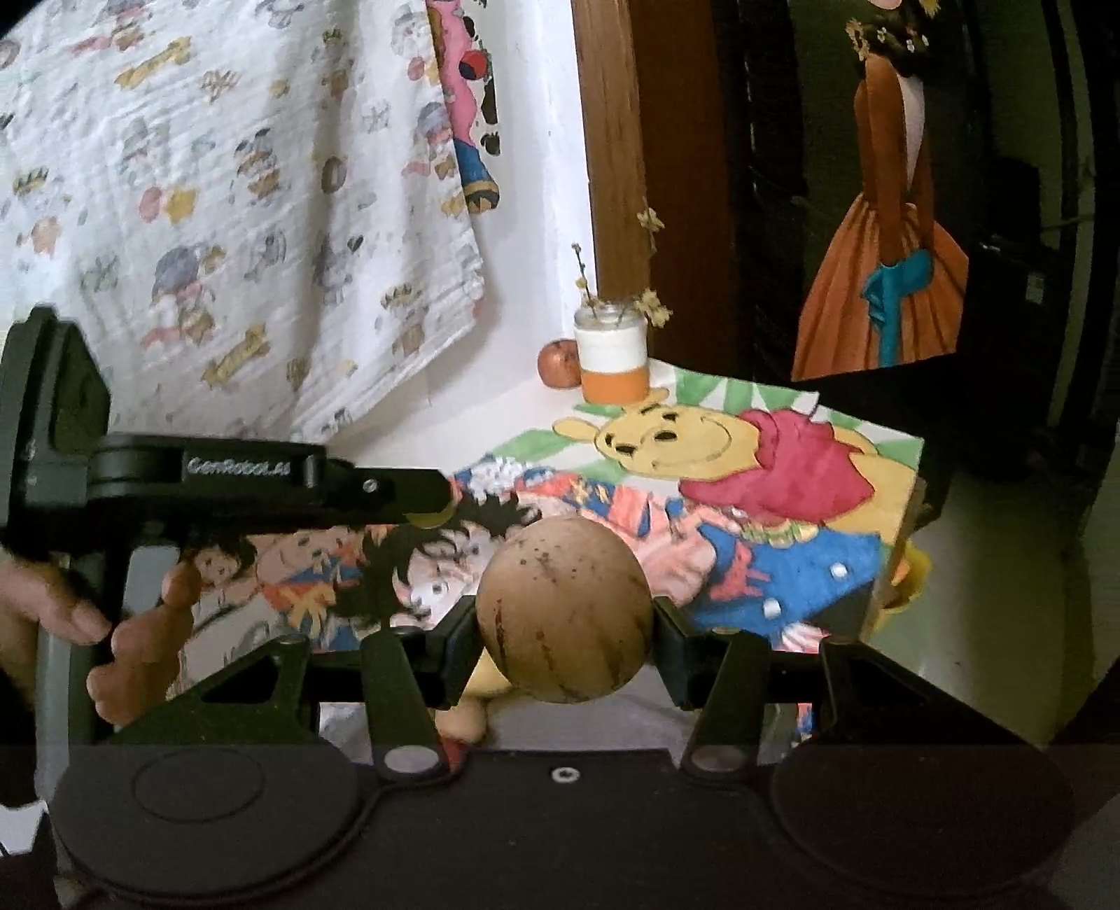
Prompt: Pushing the patterned white cloth at [232, 196] from its left side in the image, would it travel toward the middle or the edge of the photo?
Response: The middle

Prompt: In a smallest-to-largest lineup, would putting the jar before the round brown fruit at [565, 611] be a mistake?
Response: Yes

Prompt: Lit by the same flash from equal distance, which of the jar or the round brown fruit at [565, 611] would block less of the light?
Response: The round brown fruit

